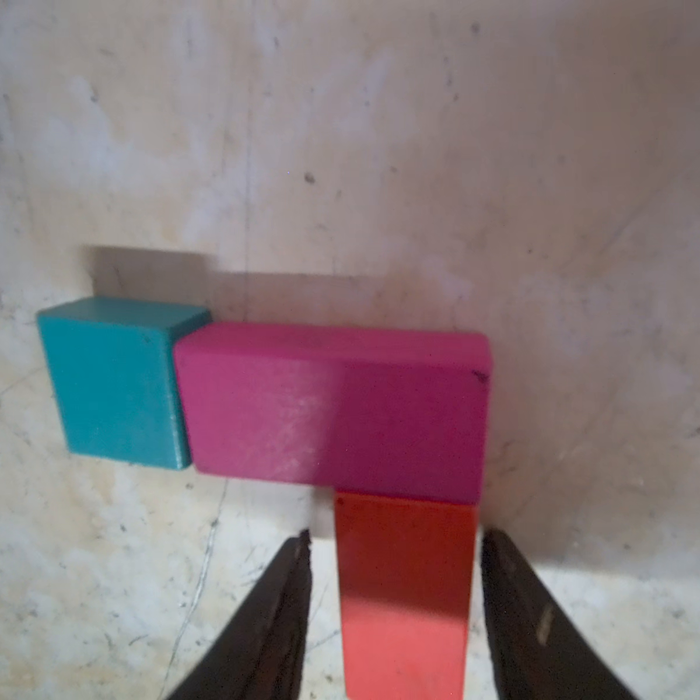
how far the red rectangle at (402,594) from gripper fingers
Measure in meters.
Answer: 0.009 m
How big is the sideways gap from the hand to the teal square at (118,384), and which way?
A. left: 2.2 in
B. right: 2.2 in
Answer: A.
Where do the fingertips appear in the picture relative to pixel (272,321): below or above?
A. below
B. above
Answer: A.
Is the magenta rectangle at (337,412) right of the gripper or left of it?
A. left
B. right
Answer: A.
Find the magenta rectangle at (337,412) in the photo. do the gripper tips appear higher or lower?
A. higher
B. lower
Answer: B.
